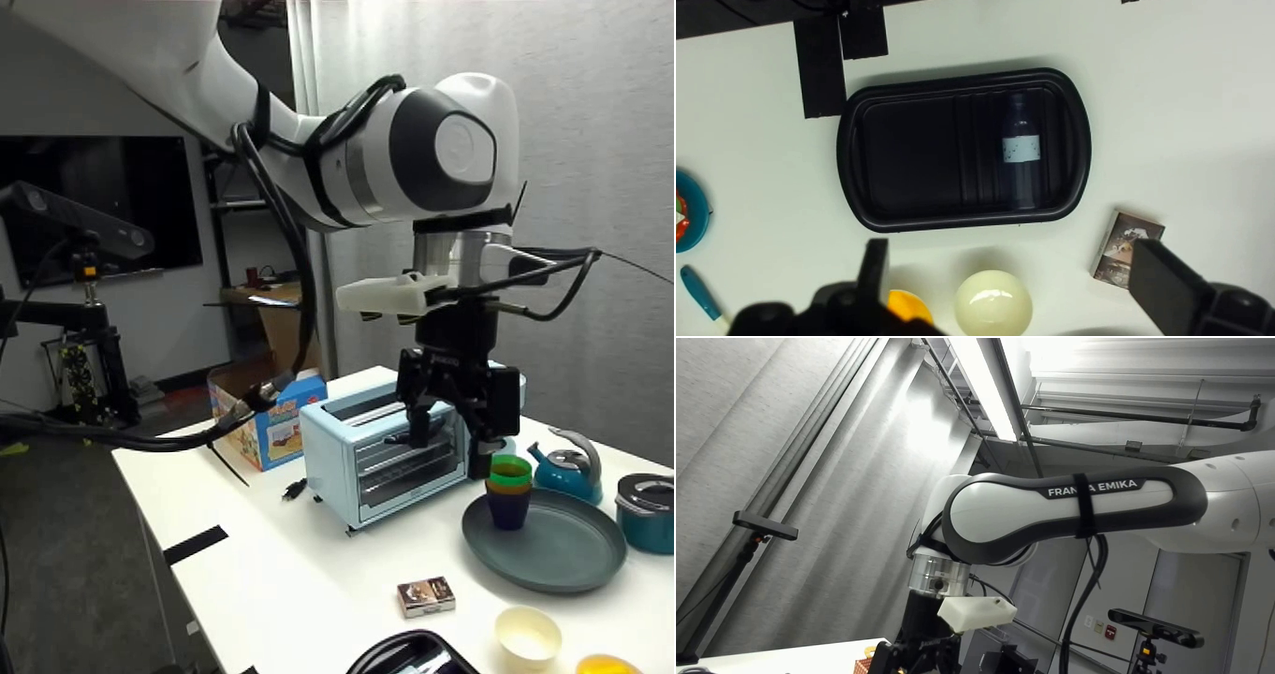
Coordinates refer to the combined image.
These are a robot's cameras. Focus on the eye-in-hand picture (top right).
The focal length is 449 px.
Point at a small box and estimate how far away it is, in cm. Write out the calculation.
Location: (1117, 249)
Edges: (1112, 285), (1140, 218)
Size in the image = √((1140 - 1112)² + (285 - 218)²) = 73 px
True size ≈ 7.5 cm
Distance from the camera = focal length · true size / size in the image = 449 · 7.5 / 73 = 46.1 cm
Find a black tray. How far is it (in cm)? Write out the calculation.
Location: (913, 158)
Edges: (838, 165), (1090, 140)
Size in the image = √((1090 - 838)² + (165 - 140)²) = 253 px
True size ≈ 26.0 cm
Distance from the camera = focal length · true size / size in the image = 449 · 26.0 / 253 = 46.1 cm
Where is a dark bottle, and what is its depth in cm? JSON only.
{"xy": [1020, 150], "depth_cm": 44.1}
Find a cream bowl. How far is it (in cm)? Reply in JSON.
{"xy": [993, 307], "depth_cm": 48.4}
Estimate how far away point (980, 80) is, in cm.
45.3
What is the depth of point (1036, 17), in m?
0.46
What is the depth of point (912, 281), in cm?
50.8
